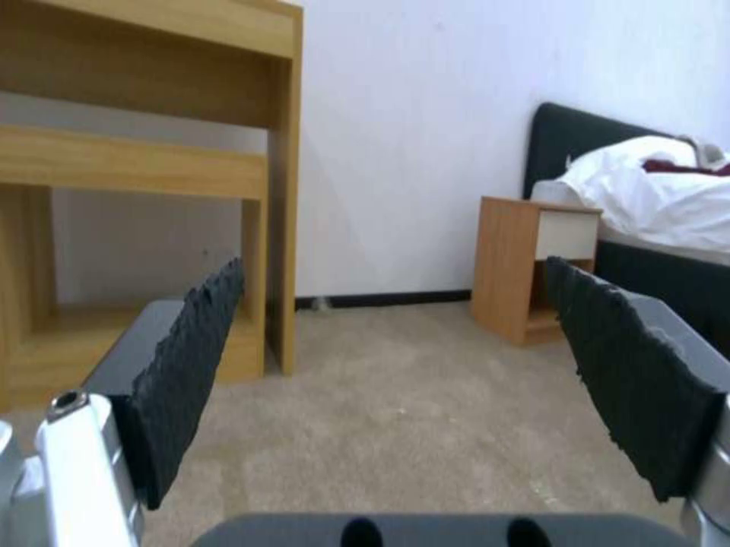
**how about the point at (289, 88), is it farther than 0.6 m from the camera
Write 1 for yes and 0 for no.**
1

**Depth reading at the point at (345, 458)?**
Roughly 0.82 m.

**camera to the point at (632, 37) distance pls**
Around 2.12 m.

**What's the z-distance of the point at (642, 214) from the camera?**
Around 1.47 m.

